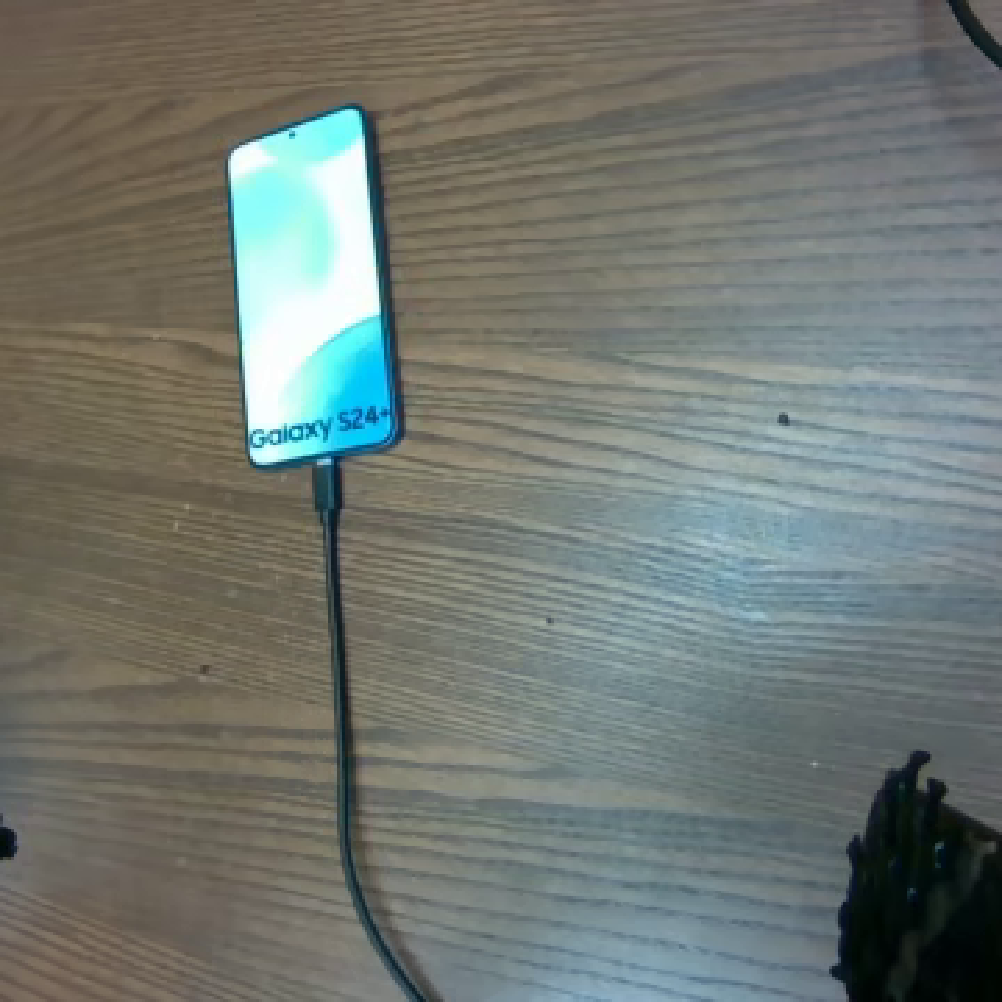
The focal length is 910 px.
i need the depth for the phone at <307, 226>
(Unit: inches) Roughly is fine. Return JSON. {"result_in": 16}
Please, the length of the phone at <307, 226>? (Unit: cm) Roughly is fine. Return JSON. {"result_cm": 16}
